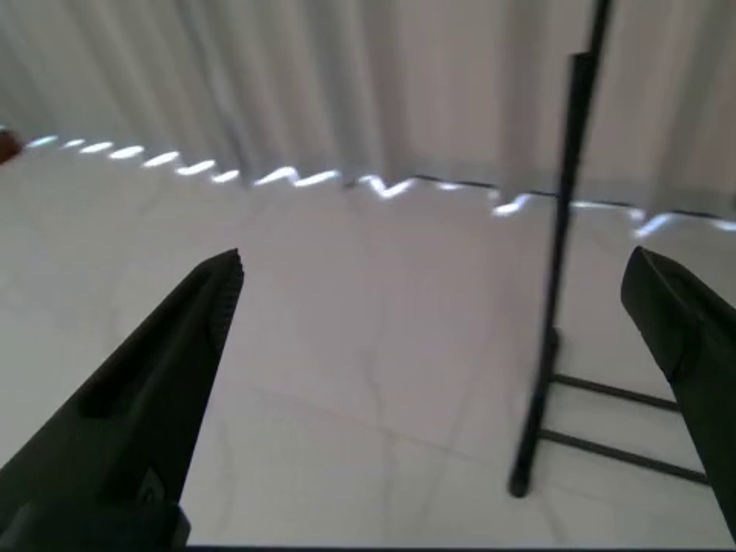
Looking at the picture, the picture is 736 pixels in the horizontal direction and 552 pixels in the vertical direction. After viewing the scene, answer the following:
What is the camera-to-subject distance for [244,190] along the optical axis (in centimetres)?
181.7

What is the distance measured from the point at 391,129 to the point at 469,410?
90.6cm

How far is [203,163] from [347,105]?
712 mm

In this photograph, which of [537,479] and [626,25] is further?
[626,25]

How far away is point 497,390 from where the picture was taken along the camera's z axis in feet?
3.599

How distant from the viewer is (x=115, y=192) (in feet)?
6.309

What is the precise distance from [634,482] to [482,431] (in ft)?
0.977

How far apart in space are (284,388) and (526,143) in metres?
0.961

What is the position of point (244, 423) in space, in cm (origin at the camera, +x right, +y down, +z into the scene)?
(-27.7, 33.5, 113.4)

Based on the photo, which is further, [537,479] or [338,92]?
[338,92]

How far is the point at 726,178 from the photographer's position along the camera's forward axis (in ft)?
4.097

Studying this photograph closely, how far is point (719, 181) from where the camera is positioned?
1264 millimetres

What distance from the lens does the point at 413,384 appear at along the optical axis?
114.3 centimetres

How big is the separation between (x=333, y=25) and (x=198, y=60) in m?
0.480

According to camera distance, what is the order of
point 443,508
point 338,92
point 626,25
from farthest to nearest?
point 338,92 > point 626,25 > point 443,508

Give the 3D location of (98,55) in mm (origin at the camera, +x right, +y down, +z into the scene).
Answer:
(-926, -761, 1748)

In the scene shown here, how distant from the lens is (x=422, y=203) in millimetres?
1624

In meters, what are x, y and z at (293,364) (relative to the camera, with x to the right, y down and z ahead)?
(-0.181, 0.218, 1.236)

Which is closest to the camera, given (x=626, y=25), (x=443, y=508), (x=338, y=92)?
(x=443, y=508)

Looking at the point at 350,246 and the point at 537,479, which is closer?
the point at 537,479

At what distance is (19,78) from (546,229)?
6.814 ft

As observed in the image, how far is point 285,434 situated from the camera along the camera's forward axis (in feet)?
3.607

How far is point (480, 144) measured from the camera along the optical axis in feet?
4.881
